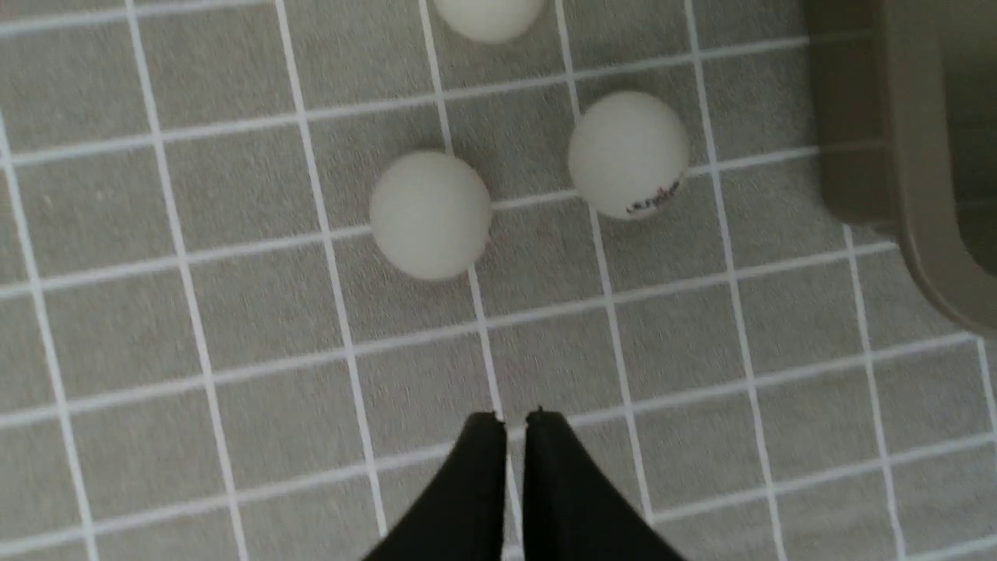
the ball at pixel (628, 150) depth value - 9 inches
